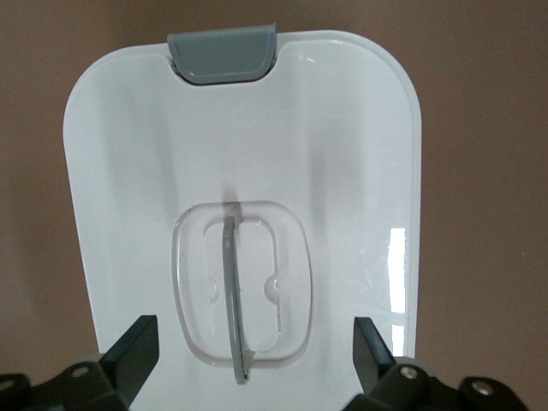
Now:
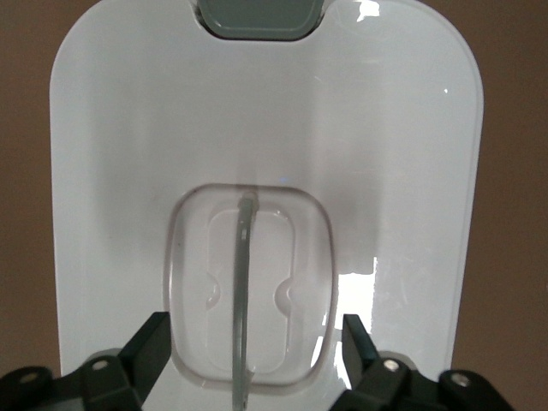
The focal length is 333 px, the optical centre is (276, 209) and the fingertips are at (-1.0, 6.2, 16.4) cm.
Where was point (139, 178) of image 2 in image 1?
[144, 204]
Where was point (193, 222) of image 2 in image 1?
[192, 235]
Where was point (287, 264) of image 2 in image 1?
[271, 262]
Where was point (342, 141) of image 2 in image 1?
[304, 159]
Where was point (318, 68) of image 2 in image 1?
[278, 102]
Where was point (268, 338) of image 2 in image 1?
[263, 323]
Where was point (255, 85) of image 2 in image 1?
[228, 120]
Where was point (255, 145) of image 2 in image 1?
[234, 170]
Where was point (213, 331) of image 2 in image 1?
[218, 321]
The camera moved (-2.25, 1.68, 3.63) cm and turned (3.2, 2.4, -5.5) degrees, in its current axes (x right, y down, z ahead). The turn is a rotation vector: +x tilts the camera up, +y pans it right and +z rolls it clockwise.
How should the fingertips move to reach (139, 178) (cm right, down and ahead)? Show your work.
Same point in image 1: (144, 204)
Lens distortion: small
Without the rotation = (144, 204) rotated by (-3.2, -2.4, 5.5) degrees = (128, 209)
Disparity in y = 209 - 178 = 31 px
Pixels from centre = 209 - 209 = 0 px
Depth = (focal length * move down - pixels from centre * move ahead) / disparity = (333 * 1.68 - 0 * 3.63) / 31 = (559.44 - 0) / 31 = 559.44 / 31 = 18.0 cm
Right of the camera = (x - centre x) * depth / focal length = (139 - 276) * 18.0 / 333 = -7.4 cm
Down from the camera = (y - centre y) * depth / focal length = (178 - 209) * 18.0 / 333 = -1.7 cm
Offset = (right, down, depth) - fingertips = (-7.4, -1.7, 18.0) - (-1.0, 6.2, 16.4) = (-6.4, -7.9, 1.6) cm
Between the fingers? no
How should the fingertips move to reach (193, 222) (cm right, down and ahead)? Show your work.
Same point in image 1: (192, 235)
Lens distortion: small
Without the rotation = (192, 235) rotated by (-3.2, -2.4, 5.5) degrees = (173, 245)
Disparity in y = 245 - 222 = 23 px
Pixels from centre = 245 - 209 = 36 px
Depth = (focal length * move down - pixels from centre * move ahead) / disparity = (333 * 1.68 - 36 * 3.63) / 23 = (559.44 - 130.68) / 23 = 428.76 / 23 = 18.6 cm
Right of the camera = (x - centre x) * depth / focal length = (193 - 276) * 18.6 / 333 = -4.6 cm
Down from the camera = (y - centre y) * depth / focal length = (222 - 209) * 18.6 / 333 = 0.7 cm
Offset = (right, down, depth) - fingertips = (-4.6, 0.7, 18.6) - (-1.0, 6.2, 16.4) = (-3.6, -5.5, 2.2) cm
Between the fingers? no
